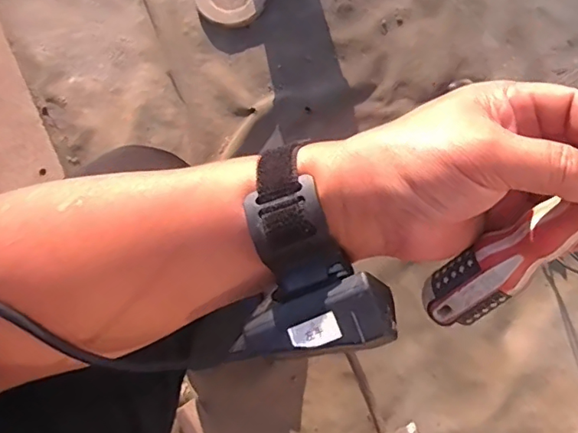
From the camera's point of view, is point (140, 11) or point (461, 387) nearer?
point (461, 387)

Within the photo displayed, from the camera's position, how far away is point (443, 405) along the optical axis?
2.437 feet

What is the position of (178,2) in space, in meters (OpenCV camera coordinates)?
(-0.185, -0.365, 0.857)

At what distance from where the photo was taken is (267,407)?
2.540 ft

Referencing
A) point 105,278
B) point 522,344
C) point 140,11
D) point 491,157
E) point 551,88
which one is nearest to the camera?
point 491,157

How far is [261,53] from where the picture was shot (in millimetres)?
838

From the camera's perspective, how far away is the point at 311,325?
9.65 inches

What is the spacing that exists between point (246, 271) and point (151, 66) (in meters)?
0.684

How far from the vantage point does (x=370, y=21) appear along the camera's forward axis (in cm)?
81.0

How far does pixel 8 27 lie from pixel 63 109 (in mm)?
175

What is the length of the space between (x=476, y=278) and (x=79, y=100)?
2.565ft

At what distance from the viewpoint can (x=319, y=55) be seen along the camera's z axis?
0.815m

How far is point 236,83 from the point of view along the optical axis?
2.711 ft

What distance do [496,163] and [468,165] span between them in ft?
0.039

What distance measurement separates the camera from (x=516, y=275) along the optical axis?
24.5 centimetres

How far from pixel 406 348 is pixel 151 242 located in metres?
0.594

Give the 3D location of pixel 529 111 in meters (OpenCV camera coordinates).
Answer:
(0.118, -0.051, 0.231)

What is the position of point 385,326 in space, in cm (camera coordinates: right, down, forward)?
(4.5, 4.9, 23.4)

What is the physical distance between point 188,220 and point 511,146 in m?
0.152

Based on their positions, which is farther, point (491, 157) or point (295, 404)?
point (295, 404)

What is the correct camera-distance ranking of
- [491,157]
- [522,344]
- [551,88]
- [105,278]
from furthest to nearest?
[522,344] → [105,278] → [551,88] → [491,157]

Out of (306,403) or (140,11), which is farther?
(140,11)

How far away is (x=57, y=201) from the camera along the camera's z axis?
266 millimetres
